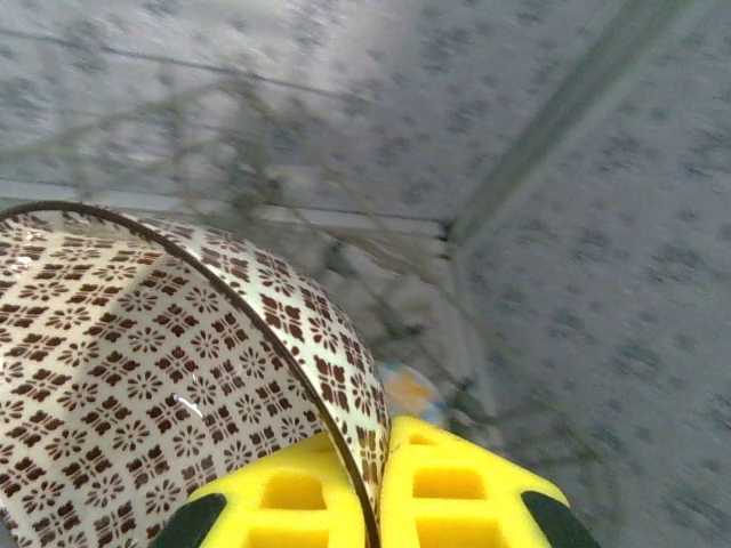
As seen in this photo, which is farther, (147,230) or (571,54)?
(571,54)

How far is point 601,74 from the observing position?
0.40 m

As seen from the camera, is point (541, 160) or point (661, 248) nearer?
point (661, 248)

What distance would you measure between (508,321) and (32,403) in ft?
1.63

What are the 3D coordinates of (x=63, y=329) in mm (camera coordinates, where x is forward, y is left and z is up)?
(118, 81, -15)

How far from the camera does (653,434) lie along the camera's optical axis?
35.6 cm

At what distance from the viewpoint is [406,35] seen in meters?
0.38

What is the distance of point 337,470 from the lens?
7.0 centimetres

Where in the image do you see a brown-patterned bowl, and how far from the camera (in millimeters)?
(150, 378), 128 millimeters

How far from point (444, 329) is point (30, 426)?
47.0 centimetres

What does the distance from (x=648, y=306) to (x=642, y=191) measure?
0.10 metres

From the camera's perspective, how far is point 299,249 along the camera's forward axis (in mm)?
516

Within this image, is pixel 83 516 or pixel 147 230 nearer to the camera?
pixel 147 230

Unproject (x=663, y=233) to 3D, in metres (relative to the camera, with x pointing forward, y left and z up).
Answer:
(0.358, -0.240, 0.033)

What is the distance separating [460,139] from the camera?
1.615ft

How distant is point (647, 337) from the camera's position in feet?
1.20

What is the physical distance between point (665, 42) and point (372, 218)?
34.5 cm

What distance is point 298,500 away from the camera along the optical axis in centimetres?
7.2
